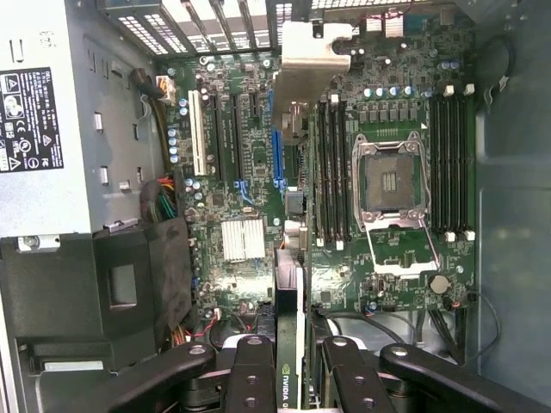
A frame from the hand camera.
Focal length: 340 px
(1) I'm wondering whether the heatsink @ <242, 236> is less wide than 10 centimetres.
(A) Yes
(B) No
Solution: A
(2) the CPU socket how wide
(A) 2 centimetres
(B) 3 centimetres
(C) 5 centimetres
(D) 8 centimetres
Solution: D
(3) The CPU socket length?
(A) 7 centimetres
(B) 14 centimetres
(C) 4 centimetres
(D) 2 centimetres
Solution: B
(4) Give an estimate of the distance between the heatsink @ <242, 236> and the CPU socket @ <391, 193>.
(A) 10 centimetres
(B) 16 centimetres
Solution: B
